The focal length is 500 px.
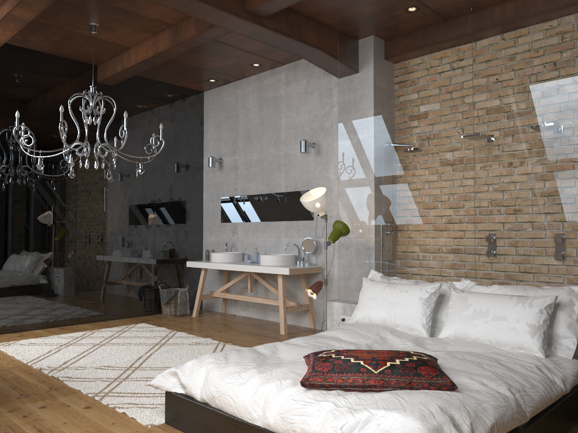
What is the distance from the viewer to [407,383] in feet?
7.76

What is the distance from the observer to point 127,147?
6862 millimetres

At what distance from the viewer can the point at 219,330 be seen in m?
5.97

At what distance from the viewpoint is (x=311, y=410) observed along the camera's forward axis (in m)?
2.27

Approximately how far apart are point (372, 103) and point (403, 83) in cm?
36

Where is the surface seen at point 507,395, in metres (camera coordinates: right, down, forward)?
(1.06, 0.87, 2.43)

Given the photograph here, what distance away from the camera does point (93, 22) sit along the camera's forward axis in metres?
5.25

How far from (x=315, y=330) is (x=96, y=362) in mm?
2525

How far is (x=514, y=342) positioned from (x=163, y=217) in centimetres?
525

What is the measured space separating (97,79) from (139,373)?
164 inches

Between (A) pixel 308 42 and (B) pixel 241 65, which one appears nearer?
(A) pixel 308 42

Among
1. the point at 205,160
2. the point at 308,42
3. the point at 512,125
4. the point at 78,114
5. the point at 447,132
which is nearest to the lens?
the point at 512,125

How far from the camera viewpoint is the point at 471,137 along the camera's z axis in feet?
13.4

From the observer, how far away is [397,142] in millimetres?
4587

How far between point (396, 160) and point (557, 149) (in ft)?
4.45

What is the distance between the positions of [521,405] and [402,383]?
2.02 feet

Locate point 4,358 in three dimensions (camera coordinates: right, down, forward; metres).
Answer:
(-2.61, 1.31, 4.59)

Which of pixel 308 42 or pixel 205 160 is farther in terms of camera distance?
pixel 205 160

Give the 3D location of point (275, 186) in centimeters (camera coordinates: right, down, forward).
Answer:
(-18, -39, 661)

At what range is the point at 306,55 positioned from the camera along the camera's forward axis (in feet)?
17.6

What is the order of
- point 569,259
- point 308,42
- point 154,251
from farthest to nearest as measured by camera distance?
point 154,251 → point 308,42 → point 569,259

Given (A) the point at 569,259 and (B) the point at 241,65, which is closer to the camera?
(A) the point at 569,259

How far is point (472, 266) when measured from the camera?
406cm
